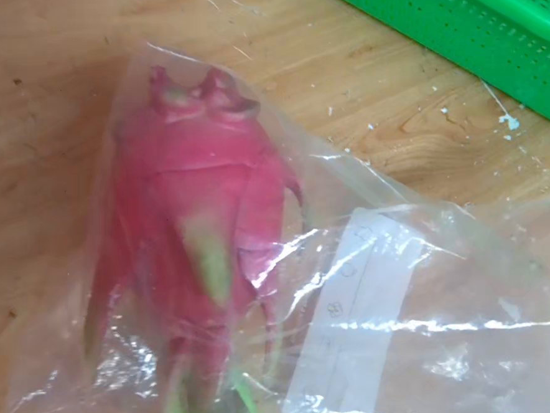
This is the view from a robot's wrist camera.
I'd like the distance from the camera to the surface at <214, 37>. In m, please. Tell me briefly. The surface at <214, 37> appears at a camera distance of 0.32 meters.
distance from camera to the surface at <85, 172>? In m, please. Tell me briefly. Looking through the camera, the surface at <85, 172> is about 0.28 meters away.
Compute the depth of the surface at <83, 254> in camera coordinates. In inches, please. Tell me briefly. Relative to the camera, the surface at <83, 254> sits at a depth of 11 inches.
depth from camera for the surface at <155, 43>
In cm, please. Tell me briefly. Looking through the camera, the surface at <155, 43> is about 31 centimeters away.
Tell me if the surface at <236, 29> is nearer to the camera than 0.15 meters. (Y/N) N
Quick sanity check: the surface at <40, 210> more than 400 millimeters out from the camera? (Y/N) N
